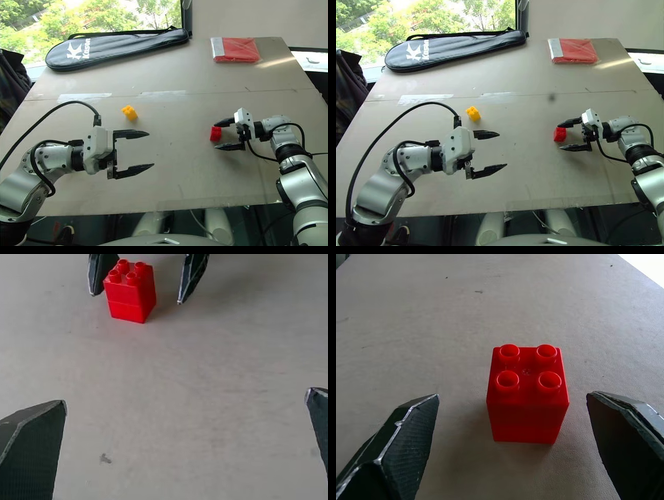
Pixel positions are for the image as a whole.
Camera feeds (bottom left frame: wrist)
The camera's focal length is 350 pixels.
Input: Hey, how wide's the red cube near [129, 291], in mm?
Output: I'd put it at 40 mm.
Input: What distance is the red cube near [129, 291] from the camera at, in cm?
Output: Its depth is about 27.6 cm.
